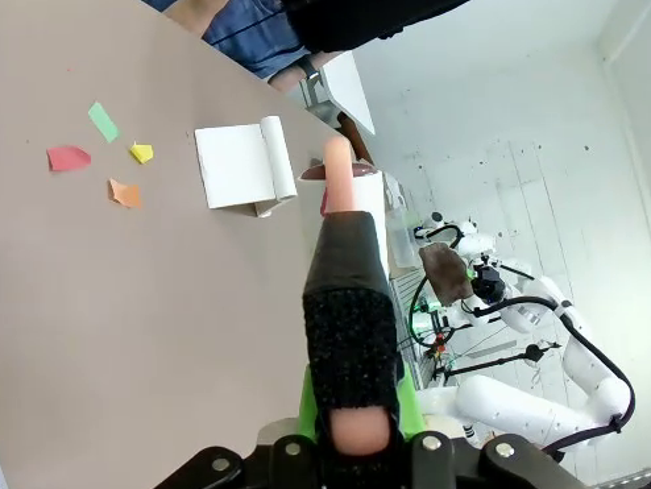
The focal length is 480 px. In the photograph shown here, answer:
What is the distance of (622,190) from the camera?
339.1cm

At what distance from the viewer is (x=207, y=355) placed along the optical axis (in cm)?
48.4

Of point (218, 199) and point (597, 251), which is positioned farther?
point (597, 251)

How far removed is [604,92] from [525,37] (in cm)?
87.1

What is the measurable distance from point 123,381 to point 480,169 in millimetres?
3862

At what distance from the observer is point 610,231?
3427mm

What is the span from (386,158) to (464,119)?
76.9 cm

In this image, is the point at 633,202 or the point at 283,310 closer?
the point at 283,310

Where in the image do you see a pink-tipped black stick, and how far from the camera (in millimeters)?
[353, 335], 103 millimeters

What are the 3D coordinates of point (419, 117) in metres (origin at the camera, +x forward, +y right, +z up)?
(4.052, 0.829, 1.108)

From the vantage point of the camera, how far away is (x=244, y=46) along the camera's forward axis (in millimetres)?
899

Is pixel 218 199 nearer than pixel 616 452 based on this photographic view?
Yes

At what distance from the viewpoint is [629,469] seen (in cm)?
324.1

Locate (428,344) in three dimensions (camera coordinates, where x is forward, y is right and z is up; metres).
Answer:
(2.336, 0.519, -0.503)

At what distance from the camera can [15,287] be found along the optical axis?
0.284m

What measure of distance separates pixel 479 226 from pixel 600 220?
103.8 centimetres

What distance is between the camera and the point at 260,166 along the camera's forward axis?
58.9cm

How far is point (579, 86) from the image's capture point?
353.0 centimetres
